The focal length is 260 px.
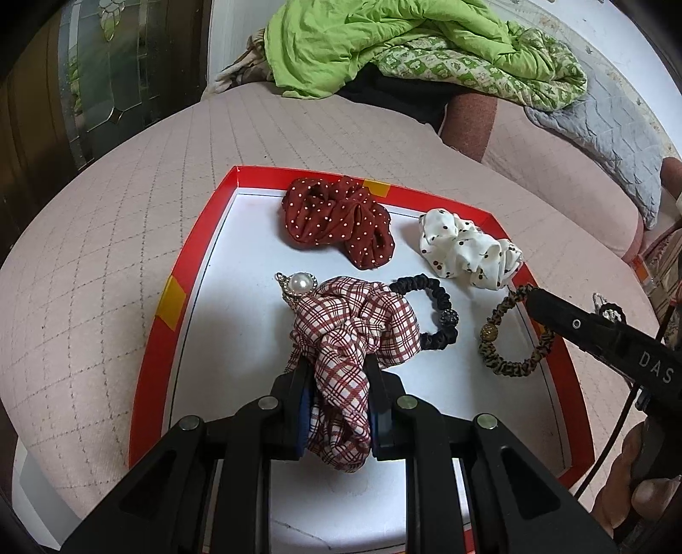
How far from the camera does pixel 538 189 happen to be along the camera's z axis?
0.47m

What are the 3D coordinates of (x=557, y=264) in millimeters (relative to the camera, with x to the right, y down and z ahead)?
(315, -31, 280)

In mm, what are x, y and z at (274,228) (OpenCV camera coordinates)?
(-48, -43, 189)

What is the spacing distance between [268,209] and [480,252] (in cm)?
16.4

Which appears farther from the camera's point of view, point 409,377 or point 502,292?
point 502,292

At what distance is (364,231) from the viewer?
0.17 m

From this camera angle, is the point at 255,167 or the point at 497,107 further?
the point at 497,107

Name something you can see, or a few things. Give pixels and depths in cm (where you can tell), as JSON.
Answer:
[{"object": "leopard-print hair tie", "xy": [507, 365]}, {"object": "pink quilted bed", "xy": [107, 239]}, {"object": "black hair tie", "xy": [445, 317]}, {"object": "plaid scrunchie", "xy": [358, 328], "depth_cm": 10.9}, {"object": "red-rimmed tray", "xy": [147, 354], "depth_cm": 9.1}, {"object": "red dotted scrunchie", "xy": [337, 222], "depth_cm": 16.0}]

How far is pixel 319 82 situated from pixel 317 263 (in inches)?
18.27

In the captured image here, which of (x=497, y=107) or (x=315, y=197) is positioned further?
(x=497, y=107)

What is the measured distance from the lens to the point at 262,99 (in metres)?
0.41

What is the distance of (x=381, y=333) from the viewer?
0.381ft

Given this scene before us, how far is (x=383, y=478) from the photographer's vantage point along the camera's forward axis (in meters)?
0.10

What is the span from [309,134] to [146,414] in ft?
1.25

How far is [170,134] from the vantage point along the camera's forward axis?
297mm

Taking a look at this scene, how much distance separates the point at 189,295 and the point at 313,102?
1.559 ft

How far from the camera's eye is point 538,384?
14.8 cm

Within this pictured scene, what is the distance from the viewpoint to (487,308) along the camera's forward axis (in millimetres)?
183
